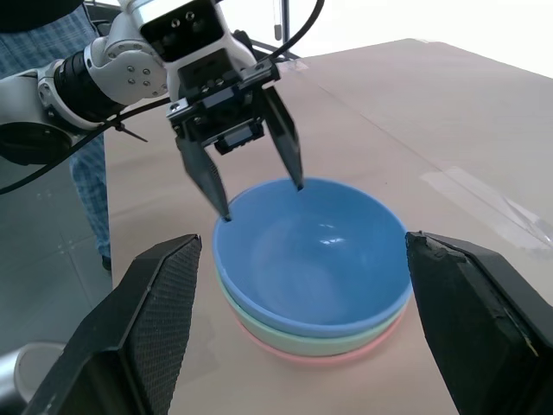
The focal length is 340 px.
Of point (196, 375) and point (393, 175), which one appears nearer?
point (196, 375)

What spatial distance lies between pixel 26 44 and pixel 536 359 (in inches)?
38.01

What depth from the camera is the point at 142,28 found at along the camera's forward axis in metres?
0.18

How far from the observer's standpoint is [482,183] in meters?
0.40

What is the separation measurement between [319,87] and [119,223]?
0.45 meters

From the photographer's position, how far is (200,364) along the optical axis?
24.9 cm

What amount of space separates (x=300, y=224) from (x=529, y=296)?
223 mm

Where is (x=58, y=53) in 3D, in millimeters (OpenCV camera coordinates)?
(-483, -349, 764)

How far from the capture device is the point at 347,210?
0.895ft

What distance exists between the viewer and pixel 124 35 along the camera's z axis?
25.6 cm

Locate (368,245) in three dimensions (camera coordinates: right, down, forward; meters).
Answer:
(0.076, 0.029, 0.266)

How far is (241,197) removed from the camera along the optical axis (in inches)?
9.71

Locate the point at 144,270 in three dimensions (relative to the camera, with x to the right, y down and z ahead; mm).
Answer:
(-27, 14, 73)

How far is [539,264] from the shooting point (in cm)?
31.1

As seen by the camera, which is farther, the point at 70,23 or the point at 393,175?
the point at 70,23

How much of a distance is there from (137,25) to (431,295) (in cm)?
19.6

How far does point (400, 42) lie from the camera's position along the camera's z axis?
82.7 cm

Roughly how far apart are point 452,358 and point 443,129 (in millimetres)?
500

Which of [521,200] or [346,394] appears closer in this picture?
[346,394]

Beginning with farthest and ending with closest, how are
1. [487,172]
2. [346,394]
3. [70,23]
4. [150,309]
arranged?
[70,23], [487,172], [346,394], [150,309]

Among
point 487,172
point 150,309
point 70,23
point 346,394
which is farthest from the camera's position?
point 70,23

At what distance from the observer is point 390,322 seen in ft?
0.65
